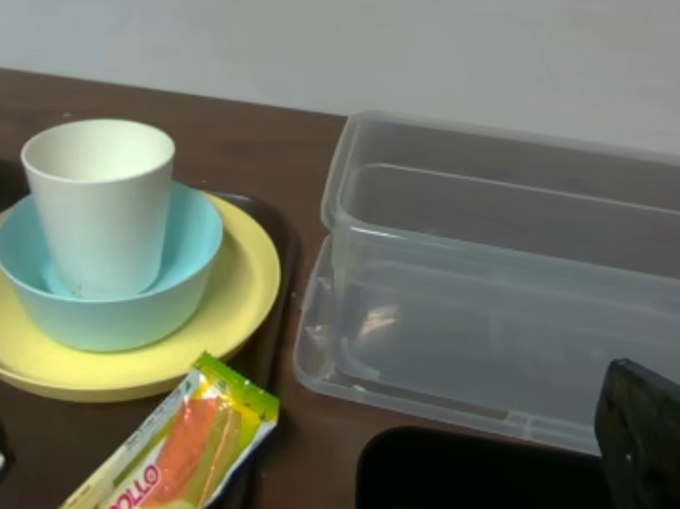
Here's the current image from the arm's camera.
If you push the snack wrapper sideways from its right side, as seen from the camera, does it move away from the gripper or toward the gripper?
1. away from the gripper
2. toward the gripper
1
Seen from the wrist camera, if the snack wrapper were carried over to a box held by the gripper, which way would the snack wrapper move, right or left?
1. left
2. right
2
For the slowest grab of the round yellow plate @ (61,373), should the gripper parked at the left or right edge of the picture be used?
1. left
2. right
2
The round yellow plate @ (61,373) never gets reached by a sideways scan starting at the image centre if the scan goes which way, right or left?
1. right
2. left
1
